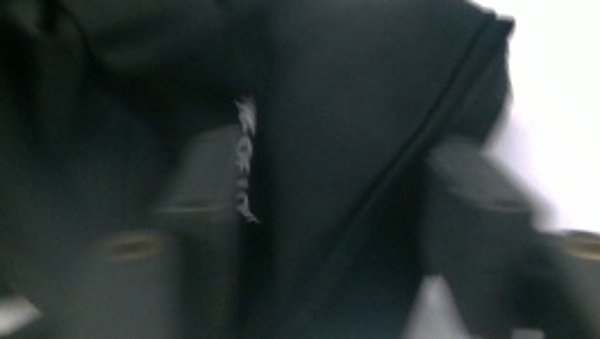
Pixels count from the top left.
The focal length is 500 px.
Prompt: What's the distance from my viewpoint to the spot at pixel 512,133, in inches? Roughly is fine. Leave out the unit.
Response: 5

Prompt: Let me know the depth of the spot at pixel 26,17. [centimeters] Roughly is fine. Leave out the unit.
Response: 15

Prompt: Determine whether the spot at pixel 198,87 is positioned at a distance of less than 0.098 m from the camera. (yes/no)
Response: No

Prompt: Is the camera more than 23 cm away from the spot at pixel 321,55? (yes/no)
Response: No

